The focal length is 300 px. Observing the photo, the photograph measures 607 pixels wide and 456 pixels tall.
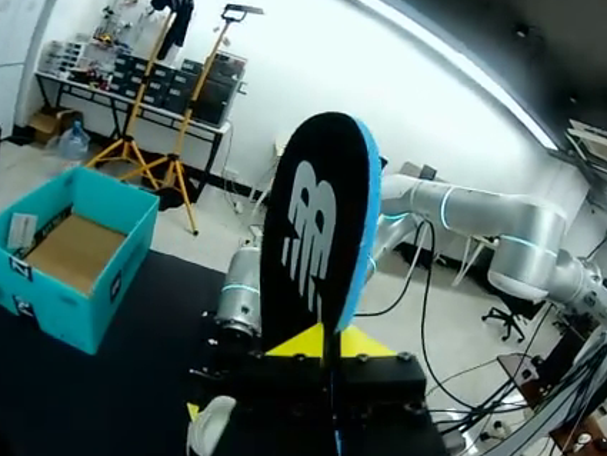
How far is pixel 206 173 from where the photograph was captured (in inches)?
125.69

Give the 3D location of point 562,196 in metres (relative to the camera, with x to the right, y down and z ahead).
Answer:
(4.588, -0.524, 3.884)

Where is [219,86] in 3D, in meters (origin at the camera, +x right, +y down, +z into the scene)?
(-0.822, -1.328, 2.560)

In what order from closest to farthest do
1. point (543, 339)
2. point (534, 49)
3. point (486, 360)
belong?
point (486, 360) < point (534, 49) < point (543, 339)

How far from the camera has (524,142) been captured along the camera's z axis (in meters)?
3.602

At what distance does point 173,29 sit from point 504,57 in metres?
3.796

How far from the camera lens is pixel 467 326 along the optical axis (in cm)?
293.3

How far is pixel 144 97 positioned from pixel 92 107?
1.175 meters

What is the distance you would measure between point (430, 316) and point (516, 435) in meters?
2.415

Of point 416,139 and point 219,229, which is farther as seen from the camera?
point 416,139

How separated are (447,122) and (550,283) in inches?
141.08

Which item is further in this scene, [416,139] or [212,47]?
[416,139]

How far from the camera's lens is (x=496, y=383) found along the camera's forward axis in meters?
2.097

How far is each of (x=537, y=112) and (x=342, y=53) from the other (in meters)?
2.924

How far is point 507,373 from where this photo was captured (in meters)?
0.919

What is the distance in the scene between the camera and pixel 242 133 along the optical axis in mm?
3194

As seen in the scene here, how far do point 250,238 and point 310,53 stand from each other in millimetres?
2042

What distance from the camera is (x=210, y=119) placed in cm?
267.7

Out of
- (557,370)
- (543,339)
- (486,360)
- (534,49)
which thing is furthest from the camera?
(543,339)

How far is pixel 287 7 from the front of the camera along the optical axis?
2615 mm

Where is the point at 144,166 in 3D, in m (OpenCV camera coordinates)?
(-1.430, -0.533, 2.394)

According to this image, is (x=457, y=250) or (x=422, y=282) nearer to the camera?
(x=422, y=282)

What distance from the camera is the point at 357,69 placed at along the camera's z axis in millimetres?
3000
